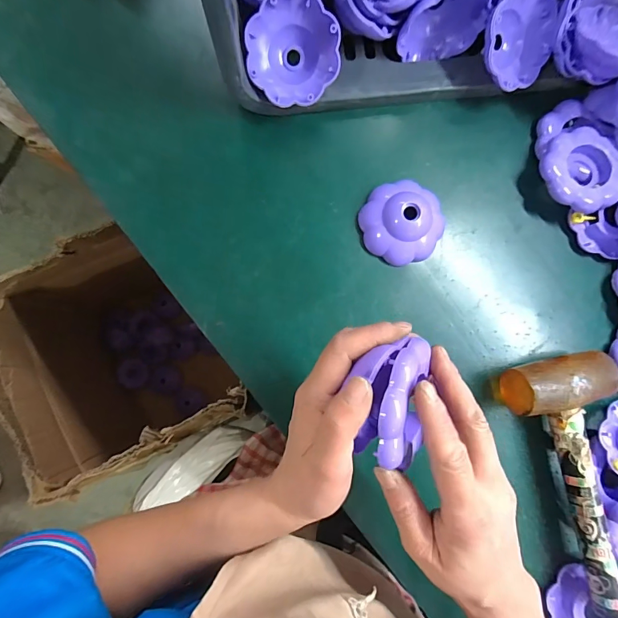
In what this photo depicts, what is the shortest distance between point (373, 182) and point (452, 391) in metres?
0.25

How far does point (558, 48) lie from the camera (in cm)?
37.6

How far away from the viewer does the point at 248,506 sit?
0.833 feet

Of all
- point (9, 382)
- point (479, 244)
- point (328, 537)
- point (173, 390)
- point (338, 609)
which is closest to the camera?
point (338, 609)

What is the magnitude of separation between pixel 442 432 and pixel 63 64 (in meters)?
0.48

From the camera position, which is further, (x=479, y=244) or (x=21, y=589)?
(x=479, y=244)

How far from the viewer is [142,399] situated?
1.06 meters

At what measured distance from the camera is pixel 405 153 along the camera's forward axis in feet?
1.35

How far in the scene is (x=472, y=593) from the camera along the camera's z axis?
0.23 metres

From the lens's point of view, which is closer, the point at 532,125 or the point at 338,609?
the point at 338,609

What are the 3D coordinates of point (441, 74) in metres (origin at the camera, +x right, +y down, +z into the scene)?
(0.135, -0.239, 0.403)

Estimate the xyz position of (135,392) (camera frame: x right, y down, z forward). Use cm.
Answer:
(-49.5, 23.9, 105.9)

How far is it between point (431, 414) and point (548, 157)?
1.063 feet

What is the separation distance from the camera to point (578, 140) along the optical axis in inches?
15.34

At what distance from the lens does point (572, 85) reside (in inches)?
16.07

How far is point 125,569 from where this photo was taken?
25.6cm

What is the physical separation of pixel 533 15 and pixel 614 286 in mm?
280

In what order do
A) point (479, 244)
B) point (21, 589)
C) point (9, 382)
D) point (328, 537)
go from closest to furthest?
point (21, 589), point (328, 537), point (479, 244), point (9, 382)

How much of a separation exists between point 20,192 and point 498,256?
1.35m

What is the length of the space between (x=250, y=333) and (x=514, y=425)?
289 mm

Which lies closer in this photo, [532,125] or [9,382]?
[532,125]

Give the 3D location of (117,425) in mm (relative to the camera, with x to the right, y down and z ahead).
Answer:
(-536, 326, 1036)

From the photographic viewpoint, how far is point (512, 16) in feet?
1.27
